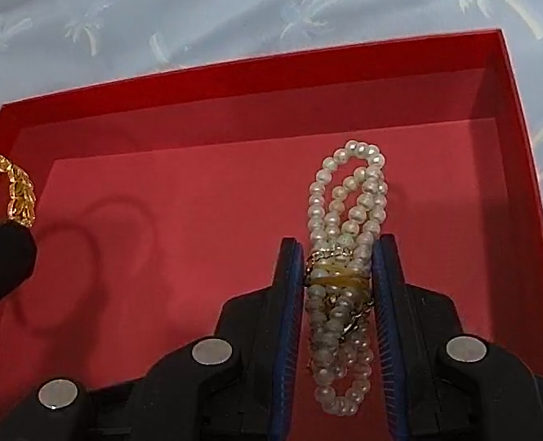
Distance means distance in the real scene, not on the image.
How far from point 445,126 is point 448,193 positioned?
0.103 ft

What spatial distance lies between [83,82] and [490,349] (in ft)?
0.949

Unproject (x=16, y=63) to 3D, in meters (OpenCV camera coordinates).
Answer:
(-0.193, -0.106, 0.330)

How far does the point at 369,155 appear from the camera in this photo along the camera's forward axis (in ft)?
0.451

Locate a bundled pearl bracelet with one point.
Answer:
[347, 195]

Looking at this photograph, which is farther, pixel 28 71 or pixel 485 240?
pixel 28 71

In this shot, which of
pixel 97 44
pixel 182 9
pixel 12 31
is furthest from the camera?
pixel 12 31

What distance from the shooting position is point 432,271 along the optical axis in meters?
0.173

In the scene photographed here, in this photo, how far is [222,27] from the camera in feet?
0.851

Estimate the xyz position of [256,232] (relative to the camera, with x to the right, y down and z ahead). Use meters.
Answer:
(-0.006, 0.005, 0.205)

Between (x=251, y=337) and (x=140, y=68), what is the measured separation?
0.764ft

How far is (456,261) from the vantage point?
172 mm

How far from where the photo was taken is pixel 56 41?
12.67 inches

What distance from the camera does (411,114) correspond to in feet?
0.644

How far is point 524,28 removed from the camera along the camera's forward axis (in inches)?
7.61

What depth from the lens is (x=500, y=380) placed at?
0.068 metres

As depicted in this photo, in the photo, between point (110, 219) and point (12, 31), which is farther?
point (12, 31)

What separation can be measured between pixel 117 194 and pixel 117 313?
6.1 centimetres
